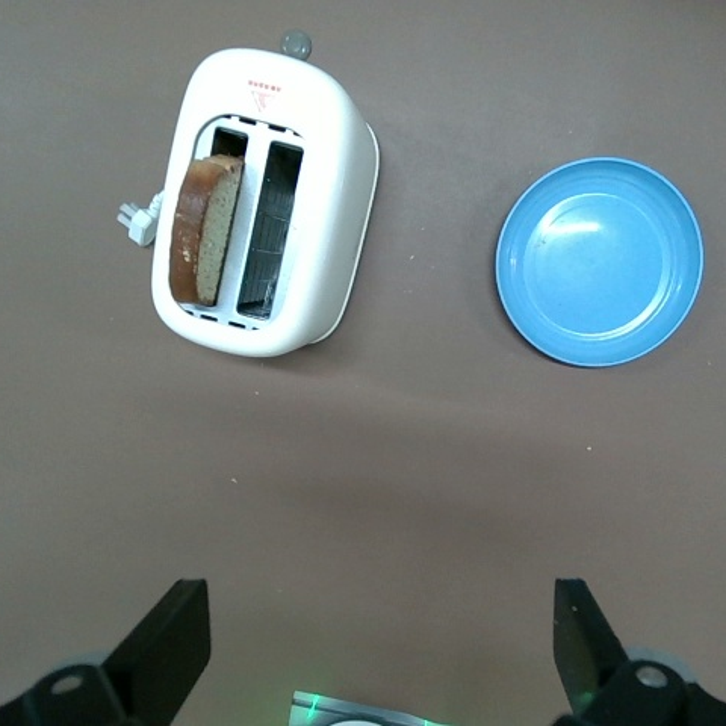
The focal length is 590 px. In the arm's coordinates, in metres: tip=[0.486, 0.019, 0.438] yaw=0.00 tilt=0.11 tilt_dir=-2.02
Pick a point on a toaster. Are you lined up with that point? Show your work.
Toaster: pixel (259, 106)
Spot straight below the gripper: (431, 349)
Offset right in the picture ≈ -0.114 m
Offset up in the picture ≈ 0.200 m
Picture right, in the arm's axes = (cos(yaw), sin(yaw)) = (cos(0.00), sin(0.00)) = (1.000, 0.000)
Picture up, in the arm's axes = (-sin(yaw), cos(yaw)) = (0.000, 1.000)
Move = offset right * picture right + offset up * picture up = -0.114 * (1.000, 0.000) + 0.200 * (0.000, 1.000) = (-0.114, 0.200) m
Target = tip + move = (0.486, 0.019) + (-0.114, 0.200) = (0.372, 0.219) m
Distance to move = sqrt((-0.114)^2 + 0.200^2) = 0.230 m
Lined up (within 0.02 m)? 0.230 >= 0.02, so no
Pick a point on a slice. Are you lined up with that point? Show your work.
Slice: pixel (212, 180)
Spot straight below the gripper: (431, 349)
Offset right in the picture ≈ -0.138 m
Offset up in the picture ≈ 0.146 m
Picture right, in the arm's axes = (cos(yaw), sin(yaw)) = (cos(0.00), sin(0.00)) = (1.000, 0.000)
Picture up, in the arm's axes = (-sin(yaw), cos(yaw)) = (0.000, 1.000)
Move = offset right * picture right + offset up * picture up = -0.138 * (1.000, 0.000) + 0.146 * (0.000, 1.000) = (-0.138, 0.146) m
Target = tip + move = (0.486, 0.019) + (-0.138, 0.146) = (0.348, 0.165) m
Distance to move = sqrt((-0.138)^2 + 0.146^2) = 0.201 m
Lined up (within 0.02 m)? 0.201 >= 0.02, so no
